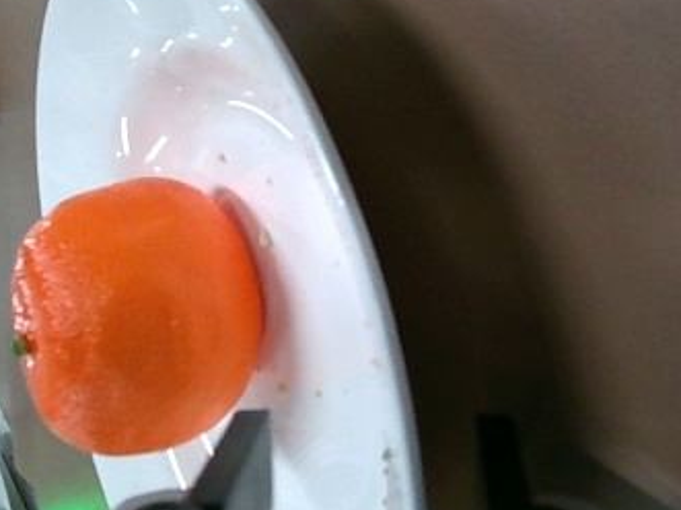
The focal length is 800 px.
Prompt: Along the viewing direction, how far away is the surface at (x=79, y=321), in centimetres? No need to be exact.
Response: It's about 20 centimetres away.

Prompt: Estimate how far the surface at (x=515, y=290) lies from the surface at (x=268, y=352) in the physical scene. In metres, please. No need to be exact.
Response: I get 0.10 metres.

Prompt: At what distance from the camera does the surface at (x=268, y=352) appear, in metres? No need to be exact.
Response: About 0.23 metres from the camera.

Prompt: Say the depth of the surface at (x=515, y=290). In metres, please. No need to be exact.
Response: Close to 0.15 metres.

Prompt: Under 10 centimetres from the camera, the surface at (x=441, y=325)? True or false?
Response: False

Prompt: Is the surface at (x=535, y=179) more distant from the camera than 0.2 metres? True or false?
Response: False

